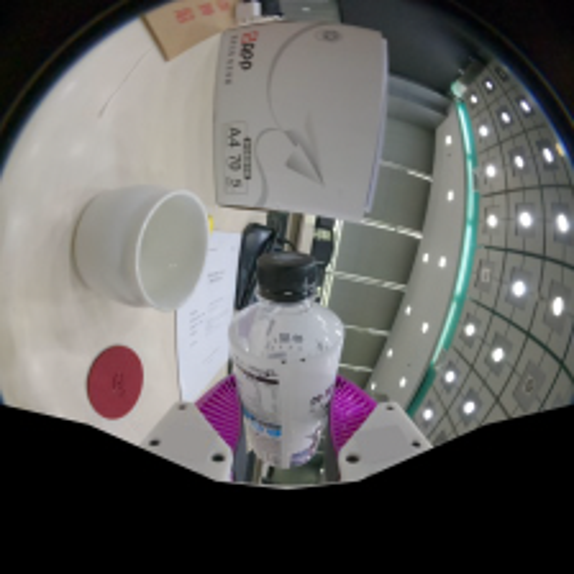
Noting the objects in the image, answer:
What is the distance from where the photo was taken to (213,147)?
25.8 centimetres

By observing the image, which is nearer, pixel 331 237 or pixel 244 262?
pixel 244 262

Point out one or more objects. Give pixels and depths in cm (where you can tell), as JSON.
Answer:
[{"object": "white round ceramic-looking cup", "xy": [142, 244]}, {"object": "flat round red disc", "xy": [119, 385], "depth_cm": 16.5}, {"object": "dark cap", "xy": [288, 275]}]

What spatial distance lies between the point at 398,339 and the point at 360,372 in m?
1.95

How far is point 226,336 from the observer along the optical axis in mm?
479

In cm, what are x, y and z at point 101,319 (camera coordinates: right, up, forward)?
(-16.8, -3.0, 14.5)

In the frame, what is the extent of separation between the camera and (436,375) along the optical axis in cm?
261.8

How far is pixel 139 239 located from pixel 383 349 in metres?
6.30

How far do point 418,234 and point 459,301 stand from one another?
229.3 cm

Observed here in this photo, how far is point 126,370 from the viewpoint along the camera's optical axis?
0.18m

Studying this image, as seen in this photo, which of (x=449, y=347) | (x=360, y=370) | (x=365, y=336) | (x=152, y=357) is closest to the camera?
(x=152, y=357)

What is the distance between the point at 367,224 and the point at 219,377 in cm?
482.6

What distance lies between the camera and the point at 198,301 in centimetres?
33.0

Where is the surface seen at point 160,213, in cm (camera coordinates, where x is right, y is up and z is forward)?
(-9.9, 5.5, 14.6)

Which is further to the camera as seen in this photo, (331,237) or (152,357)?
(331,237)

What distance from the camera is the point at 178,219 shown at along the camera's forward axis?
0.15m

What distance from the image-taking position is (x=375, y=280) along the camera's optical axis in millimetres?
5027

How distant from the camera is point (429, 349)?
10.153 feet
